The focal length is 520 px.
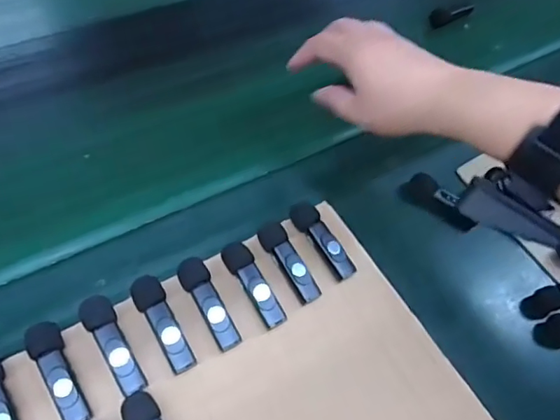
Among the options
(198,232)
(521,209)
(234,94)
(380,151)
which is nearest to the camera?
(521,209)

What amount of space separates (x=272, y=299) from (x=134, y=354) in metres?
0.09

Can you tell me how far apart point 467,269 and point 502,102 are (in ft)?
0.57

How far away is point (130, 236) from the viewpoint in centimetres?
40.5

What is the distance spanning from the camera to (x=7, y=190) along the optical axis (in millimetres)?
407

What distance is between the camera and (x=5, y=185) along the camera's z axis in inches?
16.10

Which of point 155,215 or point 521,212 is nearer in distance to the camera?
point 521,212

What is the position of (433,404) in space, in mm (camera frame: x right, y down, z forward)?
(101, 128, 340)

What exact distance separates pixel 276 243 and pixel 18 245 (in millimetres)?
193

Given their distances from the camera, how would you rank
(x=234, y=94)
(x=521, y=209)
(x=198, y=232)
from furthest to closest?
(x=234, y=94)
(x=198, y=232)
(x=521, y=209)

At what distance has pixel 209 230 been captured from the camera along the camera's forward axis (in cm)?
40.6

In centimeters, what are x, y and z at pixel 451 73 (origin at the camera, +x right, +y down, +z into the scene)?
(11.6, -9.3, 35.1)

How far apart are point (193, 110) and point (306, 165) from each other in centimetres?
12.0

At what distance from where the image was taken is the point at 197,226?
16.14 inches

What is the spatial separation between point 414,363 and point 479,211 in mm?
113

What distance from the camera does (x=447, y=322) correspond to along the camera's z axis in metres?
0.46

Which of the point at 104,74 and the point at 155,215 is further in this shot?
the point at 104,74

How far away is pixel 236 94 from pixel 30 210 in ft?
0.68

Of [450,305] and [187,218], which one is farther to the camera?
[450,305]

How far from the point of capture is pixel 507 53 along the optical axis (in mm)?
576

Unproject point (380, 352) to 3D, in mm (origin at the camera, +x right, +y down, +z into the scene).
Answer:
(68, 97, 352)

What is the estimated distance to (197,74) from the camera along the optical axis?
49.9 centimetres

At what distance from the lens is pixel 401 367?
1.147 feet
